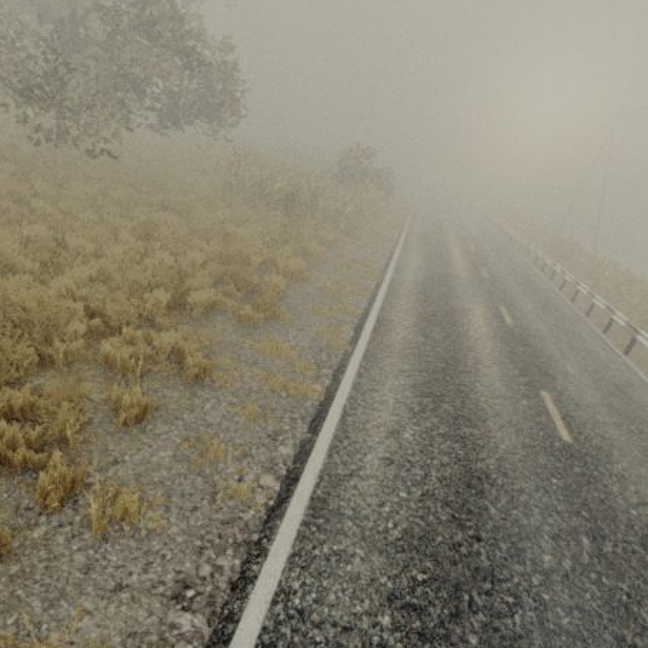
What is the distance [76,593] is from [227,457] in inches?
80.1

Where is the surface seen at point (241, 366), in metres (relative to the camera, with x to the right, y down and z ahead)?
(-1.30, 0.67, 7.19)

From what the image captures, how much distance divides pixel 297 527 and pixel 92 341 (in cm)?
423

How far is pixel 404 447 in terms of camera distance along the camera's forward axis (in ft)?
19.9

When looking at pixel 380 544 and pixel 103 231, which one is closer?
pixel 380 544

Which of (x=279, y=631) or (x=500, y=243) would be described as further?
(x=500, y=243)

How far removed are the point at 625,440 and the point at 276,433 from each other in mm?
6343

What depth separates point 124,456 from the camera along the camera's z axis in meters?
4.82

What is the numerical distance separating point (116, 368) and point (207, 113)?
56.4 ft

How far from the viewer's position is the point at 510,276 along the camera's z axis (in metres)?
20.0

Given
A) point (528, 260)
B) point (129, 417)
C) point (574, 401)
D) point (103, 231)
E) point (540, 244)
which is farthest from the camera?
point (540, 244)

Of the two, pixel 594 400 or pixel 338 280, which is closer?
pixel 594 400

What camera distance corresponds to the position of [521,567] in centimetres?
465

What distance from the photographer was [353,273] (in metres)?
14.2

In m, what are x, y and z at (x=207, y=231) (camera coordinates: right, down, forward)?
(-3.20, -2.53, 12.49)

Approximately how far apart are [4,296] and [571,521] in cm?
811

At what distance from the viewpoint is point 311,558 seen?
162 inches

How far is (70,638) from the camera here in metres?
3.16

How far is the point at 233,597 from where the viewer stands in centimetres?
370

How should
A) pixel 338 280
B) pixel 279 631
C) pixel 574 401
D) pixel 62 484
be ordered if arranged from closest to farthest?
1. pixel 279 631
2. pixel 62 484
3. pixel 574 401
4. pixel 338 280

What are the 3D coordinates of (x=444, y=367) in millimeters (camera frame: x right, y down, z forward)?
(2310, 839, 8823)
